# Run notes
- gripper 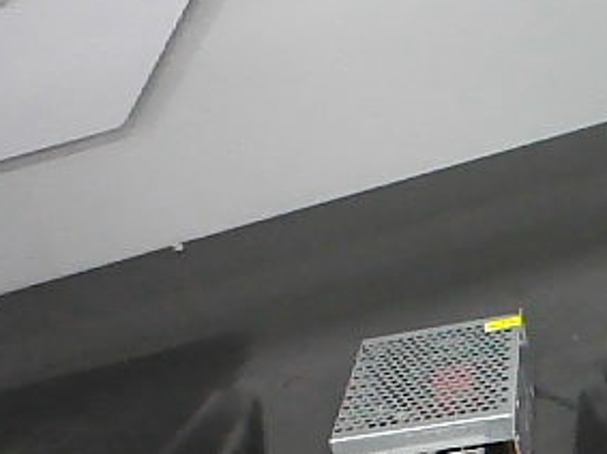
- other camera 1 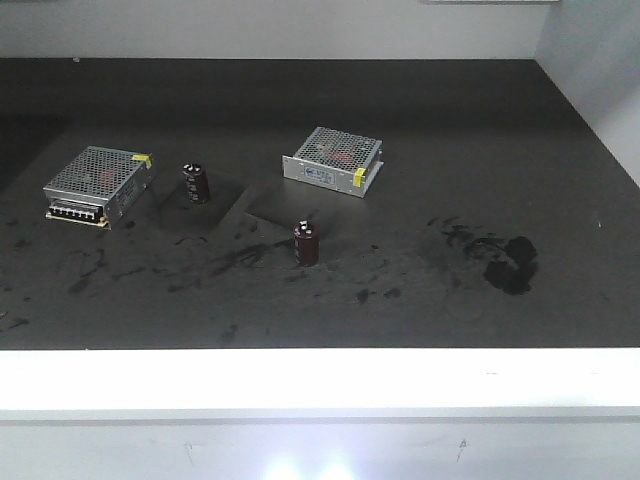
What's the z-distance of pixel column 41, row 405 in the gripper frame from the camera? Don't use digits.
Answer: Seven hundred eighty-five millimetres
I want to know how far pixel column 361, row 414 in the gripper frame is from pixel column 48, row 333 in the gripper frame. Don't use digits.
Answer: Four hundred thirty-five millimetres
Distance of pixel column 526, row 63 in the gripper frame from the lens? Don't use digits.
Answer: Nine hundred eighty-two millimetres
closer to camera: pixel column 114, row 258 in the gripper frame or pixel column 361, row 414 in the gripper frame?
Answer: Pixel column 361, row 414 in the gripper frame
